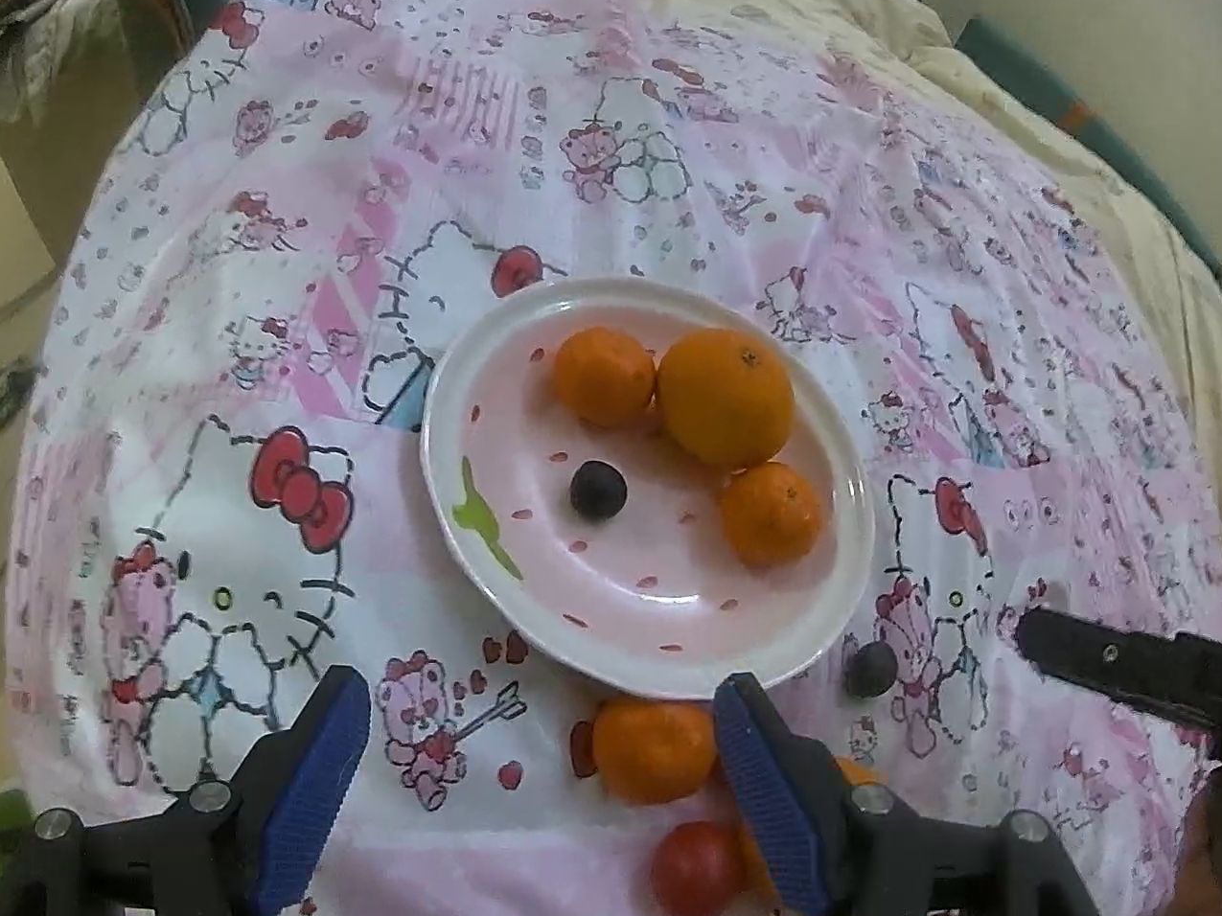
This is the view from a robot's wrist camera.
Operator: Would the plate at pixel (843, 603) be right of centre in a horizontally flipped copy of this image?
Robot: no
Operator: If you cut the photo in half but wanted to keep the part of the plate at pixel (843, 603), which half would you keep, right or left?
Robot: right
